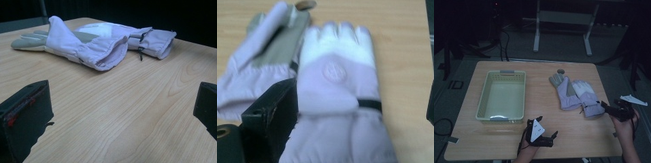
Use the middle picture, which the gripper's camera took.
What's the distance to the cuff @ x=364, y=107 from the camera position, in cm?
19.0 cm
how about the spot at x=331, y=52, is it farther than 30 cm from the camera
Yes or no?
no
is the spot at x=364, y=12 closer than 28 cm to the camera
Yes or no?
no
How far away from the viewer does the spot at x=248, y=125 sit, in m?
0.068 m
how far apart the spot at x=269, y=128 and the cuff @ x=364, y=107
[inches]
5.3 in
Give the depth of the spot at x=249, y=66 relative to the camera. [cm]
26.7 cm
